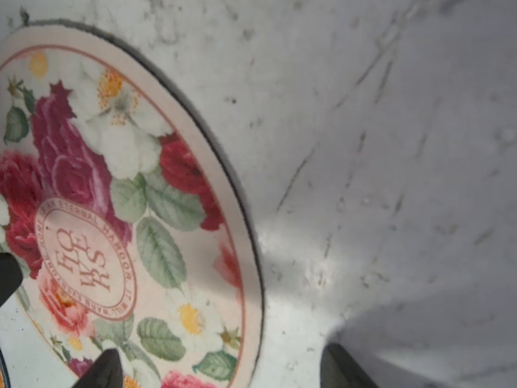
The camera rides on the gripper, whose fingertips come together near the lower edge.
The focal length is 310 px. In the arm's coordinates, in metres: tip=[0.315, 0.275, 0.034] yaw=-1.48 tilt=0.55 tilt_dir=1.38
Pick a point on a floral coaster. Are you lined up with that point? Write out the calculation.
Floral coaster: pixel (107, 193)
Spot straight below the gripper: (247, 328)
Offset right in the image ~ -0.063 m
Offset up in the image ~ 0.037 m
Image right, in the arm's axes = (cos(yaw), sin(yaw)) = (cos(-1.48), sin(-1.48)) = (0.091, -0.996)
Image up, in the arm's axes = (-sin(yaw), cos(yaw)) = (0.996, 0.091)
Move = offset right * image right + offset up * image up = -0.063 * (0.091, -0.996) + 0.037 * (0.996, 0.091) = (0.031, 0.066) m
New position = tip + move = (0.315, 0.275) + (0.031, 0.066) = (0.346, 0.341) m
Distance to move = sqrt(0.031**2 + 0.066**2) = 0.073 m
Lined up (within 0.02 m)? 0.073 >= 0.02, so no
